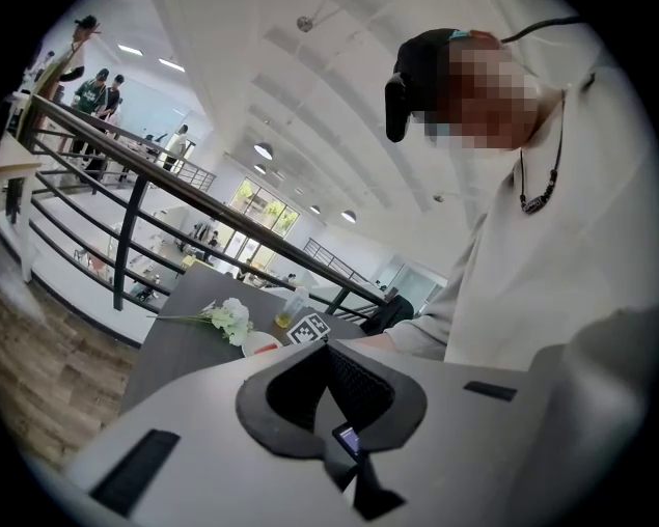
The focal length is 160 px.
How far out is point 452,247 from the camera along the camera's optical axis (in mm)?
3372

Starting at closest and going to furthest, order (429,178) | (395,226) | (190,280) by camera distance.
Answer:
(190,280) < (429,178) < (395,226)

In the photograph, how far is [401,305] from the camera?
1255mm

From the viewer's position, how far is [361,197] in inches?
217.59

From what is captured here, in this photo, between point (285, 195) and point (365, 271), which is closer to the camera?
point (365, 271)

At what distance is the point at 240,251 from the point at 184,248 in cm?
247.6

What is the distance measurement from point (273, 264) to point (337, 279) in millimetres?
6892

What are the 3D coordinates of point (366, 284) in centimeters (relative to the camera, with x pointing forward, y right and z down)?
(350.7, 85.1, 48.6)

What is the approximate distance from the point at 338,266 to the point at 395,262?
7.117 ft

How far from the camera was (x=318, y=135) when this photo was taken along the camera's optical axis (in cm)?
349.1

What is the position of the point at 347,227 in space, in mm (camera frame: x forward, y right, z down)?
(6699, 768, -1560)

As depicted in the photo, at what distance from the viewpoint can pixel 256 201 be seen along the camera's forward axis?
21.267ft

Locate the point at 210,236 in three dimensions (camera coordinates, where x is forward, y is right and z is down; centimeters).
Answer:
(584.7, -524.1, -121.4)

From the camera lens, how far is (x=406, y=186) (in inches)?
141.25

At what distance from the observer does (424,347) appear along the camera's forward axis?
0.285 meters

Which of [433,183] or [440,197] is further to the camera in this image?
[433,183]

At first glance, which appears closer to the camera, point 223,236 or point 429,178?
point 429,178

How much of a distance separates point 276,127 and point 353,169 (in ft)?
9.125

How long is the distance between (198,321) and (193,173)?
237.02 inches

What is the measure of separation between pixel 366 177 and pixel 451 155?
9.049 ft

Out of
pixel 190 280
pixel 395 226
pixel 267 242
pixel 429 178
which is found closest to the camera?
pixel 190 280

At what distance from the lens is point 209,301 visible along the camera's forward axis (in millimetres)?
445

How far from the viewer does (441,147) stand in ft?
6.544
